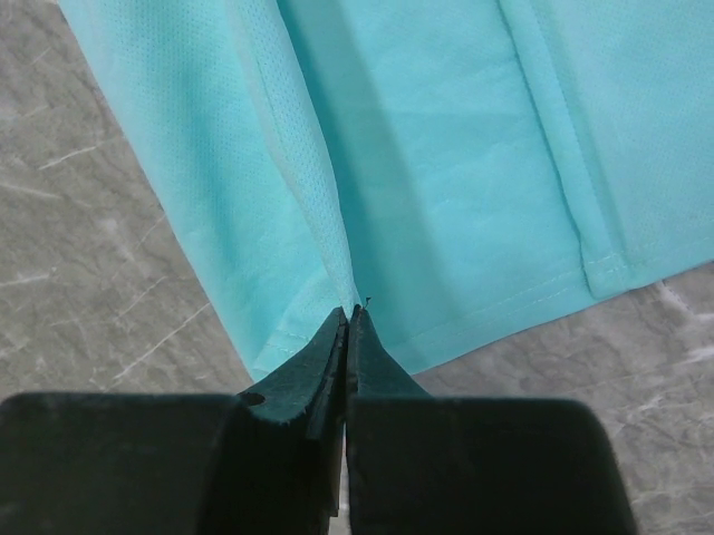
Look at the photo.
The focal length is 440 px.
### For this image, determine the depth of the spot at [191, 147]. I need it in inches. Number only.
6.8

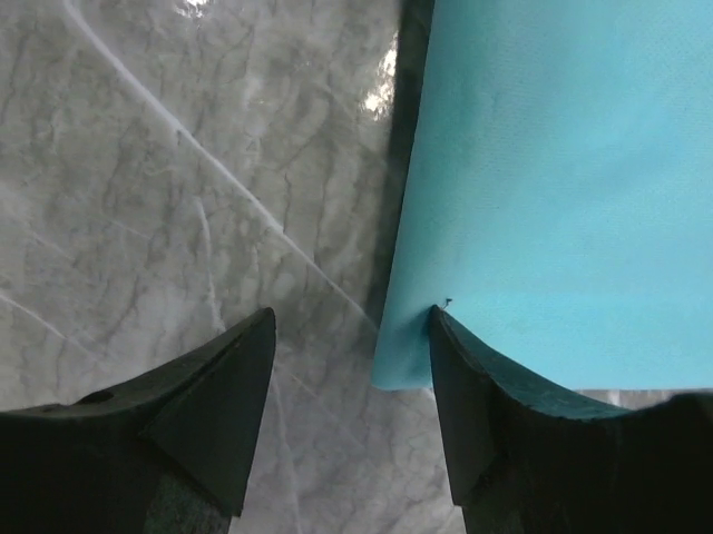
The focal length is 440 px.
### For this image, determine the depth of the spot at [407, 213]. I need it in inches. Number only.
5.6

